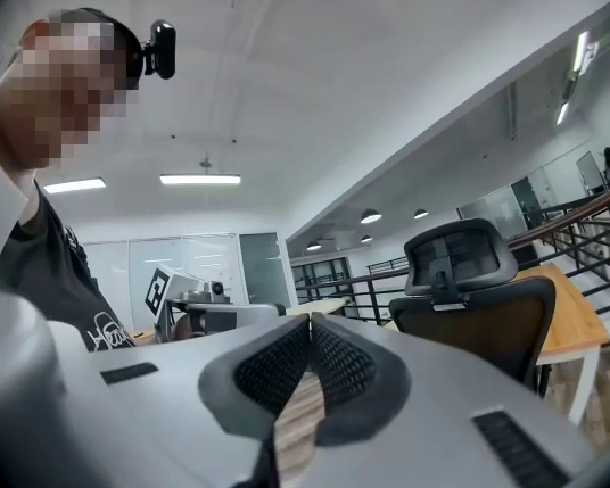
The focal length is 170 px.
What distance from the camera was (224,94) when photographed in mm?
1978

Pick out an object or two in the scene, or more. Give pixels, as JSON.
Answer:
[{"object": "chair", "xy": [479, 305]}]

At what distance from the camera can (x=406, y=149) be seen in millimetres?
1630

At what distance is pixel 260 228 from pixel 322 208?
6.548 ft

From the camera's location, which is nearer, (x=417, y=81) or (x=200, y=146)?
(x=417, y=81)

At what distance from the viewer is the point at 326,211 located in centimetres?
303.8

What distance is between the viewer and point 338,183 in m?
2.622

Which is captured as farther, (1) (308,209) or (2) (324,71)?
(1) (308,209)

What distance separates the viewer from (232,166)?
3.621 metres

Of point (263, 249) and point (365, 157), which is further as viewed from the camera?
point (263, 249)

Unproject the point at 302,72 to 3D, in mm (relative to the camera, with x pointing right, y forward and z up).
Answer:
(-75, 1854, 2563)

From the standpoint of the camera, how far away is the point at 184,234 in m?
3.542

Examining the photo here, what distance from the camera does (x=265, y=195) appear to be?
4621mm

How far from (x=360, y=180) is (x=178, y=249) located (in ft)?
12.935

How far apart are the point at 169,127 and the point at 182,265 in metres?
2.766

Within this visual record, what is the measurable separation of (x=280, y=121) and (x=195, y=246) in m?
3.217

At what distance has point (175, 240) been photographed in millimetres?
3417

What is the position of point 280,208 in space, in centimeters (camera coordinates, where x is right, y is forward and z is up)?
(-69.0, 470.2, 97.9)
